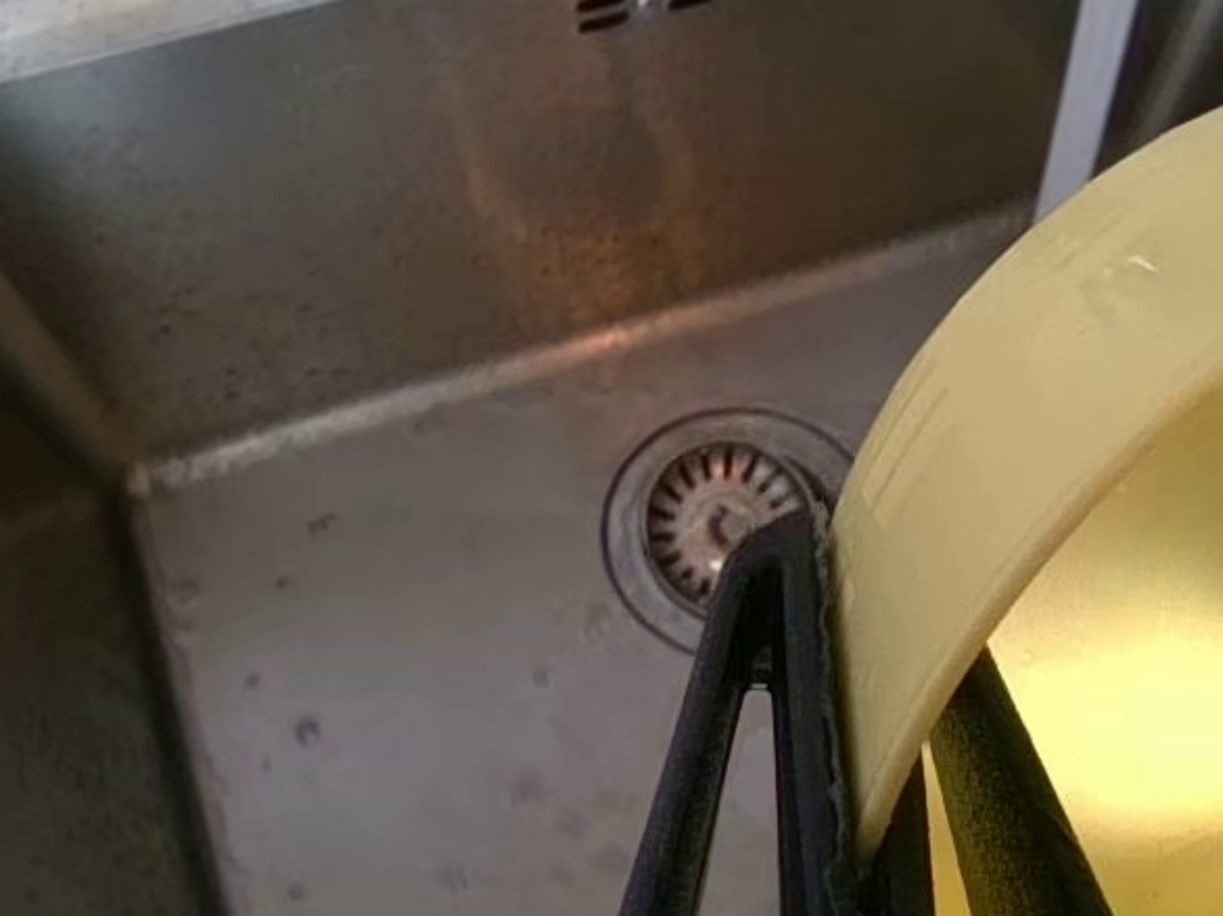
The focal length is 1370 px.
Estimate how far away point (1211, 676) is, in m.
0.164
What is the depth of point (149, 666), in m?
0.510
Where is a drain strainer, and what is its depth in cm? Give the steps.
Position in the image: (730, 467)
Edges: (621, 592), (790, 418)
Size in the image = sqrt((790 - 621)^2 + (592 - 418)^2) = 243 px
True size ≈ 10.5 cm
Depth = focal length * true size / size in the image = 1370 * 10.5 / 243 = 59.2 cm
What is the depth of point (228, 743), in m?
0.514
